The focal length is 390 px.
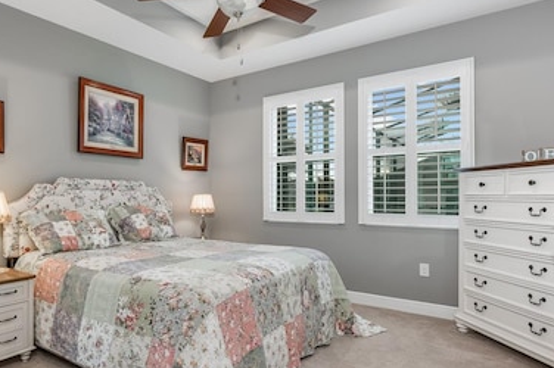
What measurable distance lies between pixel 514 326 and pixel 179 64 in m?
4.06

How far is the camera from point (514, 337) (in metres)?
3.12

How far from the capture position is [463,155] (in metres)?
4.00

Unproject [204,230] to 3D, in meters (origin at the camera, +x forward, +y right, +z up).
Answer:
(4.89, -0.95, -0.59)

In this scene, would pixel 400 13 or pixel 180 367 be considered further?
pixel 400 13

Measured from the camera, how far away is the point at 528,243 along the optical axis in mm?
3041

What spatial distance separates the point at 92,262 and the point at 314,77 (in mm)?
3282

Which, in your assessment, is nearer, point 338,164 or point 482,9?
point 482,9

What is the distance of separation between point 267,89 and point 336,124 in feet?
3.41

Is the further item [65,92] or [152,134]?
[152,134]

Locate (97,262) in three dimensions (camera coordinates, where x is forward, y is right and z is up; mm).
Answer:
(2531, -1244, -547)

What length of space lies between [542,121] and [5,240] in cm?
454

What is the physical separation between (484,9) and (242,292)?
130 inches

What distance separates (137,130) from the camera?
169 inches

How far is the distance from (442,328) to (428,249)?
0.75 m

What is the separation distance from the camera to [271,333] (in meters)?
2.42

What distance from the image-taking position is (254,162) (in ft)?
16.8

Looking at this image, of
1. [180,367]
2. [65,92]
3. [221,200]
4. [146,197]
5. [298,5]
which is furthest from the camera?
[221,200]

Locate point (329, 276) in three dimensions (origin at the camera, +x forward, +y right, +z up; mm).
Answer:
(3310, 385, -747)

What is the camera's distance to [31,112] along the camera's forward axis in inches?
128

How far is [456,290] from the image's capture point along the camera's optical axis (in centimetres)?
401

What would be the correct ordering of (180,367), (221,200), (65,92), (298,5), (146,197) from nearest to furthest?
(180,367)
(298,5)
(65,92)
(146,197)
(221,200)

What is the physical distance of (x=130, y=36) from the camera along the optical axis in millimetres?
3815
